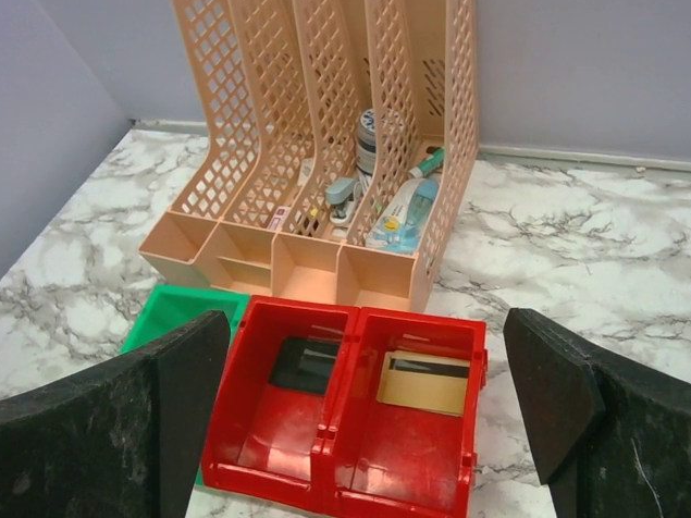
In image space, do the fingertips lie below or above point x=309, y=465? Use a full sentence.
The fingertips appear above point x=309, y=465 in the picture.
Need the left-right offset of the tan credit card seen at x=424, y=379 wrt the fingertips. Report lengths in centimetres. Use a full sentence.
Measured left/right from the fingertips, the tan credit card seen at x=424, y=379 sits 4.5 cm right.
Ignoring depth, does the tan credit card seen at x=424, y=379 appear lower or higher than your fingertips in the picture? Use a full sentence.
The tan credit card seen at x=424, y=379 is lower in the picture.
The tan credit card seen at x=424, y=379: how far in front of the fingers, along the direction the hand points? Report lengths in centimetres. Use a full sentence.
Moving straight along its axis, the tool tip reaches the level of the tan credit card seen at x=424, y=379 after 13.1 cm.
